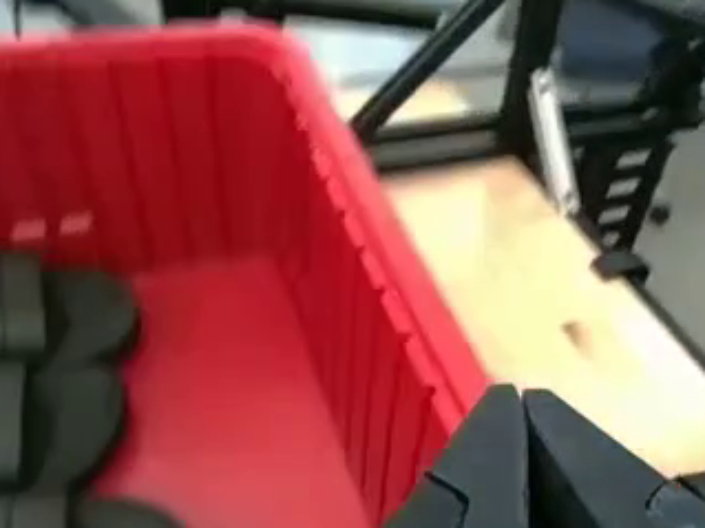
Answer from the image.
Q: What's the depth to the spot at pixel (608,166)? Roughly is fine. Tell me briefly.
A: The spot at pixel (608,166) sits 860 mm from the camera.
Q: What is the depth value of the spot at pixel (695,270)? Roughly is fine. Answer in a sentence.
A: From the viewpoint of this photo, the spot at pixel (695,270) is 1915 mm away.
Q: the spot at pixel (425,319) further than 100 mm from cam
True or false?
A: True
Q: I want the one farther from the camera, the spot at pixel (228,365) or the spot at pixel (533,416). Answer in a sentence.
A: In this photo, of the spot at pixel (228,365) and the spot at pixel (533,416), the more distant one is the spot at pixel (228,365).
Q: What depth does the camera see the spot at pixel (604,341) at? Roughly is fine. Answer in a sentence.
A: The spot at pixel (604,341) appears at a camera distance of 600 mm.
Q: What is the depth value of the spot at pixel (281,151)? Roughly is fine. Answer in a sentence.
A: The range from the camera to the spot at pixel (281,151) is 541 mm.
